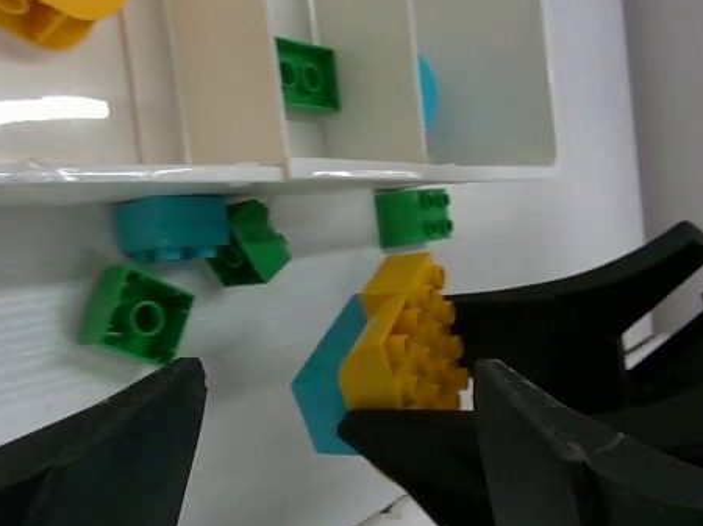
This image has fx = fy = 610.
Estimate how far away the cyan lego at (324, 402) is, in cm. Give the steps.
Physical span: about 4.6 cm
Edges: (321, 453), (331, 326)
Span in the image = sqrt((331 - 321)^2 + (453 - 326)^2) = 127 px
Distance from the camera = focal length * physical span / span in the image = 610 * 4.6 / 127 = 22.1 cm
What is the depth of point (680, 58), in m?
0.695
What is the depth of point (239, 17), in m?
0.223
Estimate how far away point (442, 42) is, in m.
0.356
